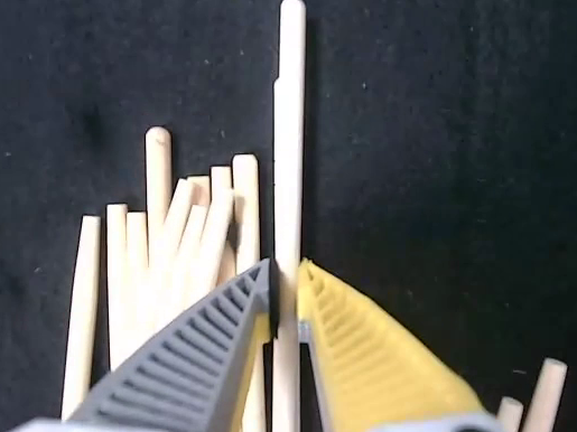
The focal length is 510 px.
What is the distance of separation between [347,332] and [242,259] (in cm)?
4.6

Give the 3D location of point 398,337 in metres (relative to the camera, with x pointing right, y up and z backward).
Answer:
(0.022, -0.024, -0.101)

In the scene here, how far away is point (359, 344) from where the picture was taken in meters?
0.10

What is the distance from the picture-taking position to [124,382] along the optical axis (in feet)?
0.30

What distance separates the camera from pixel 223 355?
0.10 m

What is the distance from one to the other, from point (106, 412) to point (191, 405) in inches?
0.53

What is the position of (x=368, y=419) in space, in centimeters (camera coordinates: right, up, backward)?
(1.3, -3.3, -8.5)

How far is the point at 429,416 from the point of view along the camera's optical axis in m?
0.08

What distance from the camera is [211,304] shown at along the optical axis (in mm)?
113

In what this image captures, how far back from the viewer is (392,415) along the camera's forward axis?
0.09 m

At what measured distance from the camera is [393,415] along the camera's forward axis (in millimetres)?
85

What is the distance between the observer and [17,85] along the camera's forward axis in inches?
5.42

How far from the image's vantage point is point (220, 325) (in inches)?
4.25

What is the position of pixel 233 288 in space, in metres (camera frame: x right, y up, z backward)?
(-0.013, -0.017, -0.118)

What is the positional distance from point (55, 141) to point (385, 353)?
103 mm
